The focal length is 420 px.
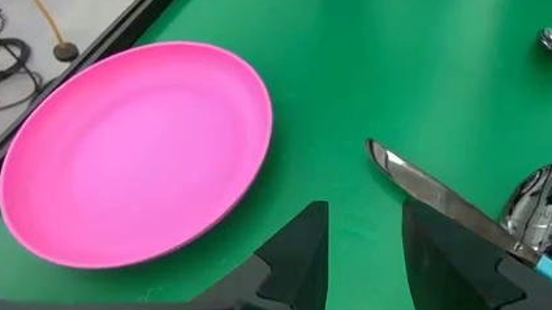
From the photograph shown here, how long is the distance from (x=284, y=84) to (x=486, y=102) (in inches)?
6.36

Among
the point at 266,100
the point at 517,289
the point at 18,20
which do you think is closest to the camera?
the point at 517,289

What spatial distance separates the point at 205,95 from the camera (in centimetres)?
35.6

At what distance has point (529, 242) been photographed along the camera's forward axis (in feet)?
0.747

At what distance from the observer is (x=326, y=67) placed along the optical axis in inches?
14.03

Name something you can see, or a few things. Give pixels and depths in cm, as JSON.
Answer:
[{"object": "knife", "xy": [432, 190], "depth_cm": 26.0}]

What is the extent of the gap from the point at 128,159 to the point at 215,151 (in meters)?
0.068

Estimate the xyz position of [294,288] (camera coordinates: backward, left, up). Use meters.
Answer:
(-0.063, -0.003, -0.020)

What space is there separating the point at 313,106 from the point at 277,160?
0.056 metres

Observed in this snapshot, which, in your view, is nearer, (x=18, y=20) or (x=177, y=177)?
(x=177, y=177)

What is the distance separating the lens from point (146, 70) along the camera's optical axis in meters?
0.372

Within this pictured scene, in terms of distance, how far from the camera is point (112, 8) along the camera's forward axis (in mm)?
1937

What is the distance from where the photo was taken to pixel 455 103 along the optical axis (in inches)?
12.09

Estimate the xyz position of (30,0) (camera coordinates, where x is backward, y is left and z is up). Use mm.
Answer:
(-2128, 1143, 727)

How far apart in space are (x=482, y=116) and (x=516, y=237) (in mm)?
101

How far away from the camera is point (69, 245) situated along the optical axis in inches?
11.19

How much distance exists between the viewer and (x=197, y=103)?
0.354 m
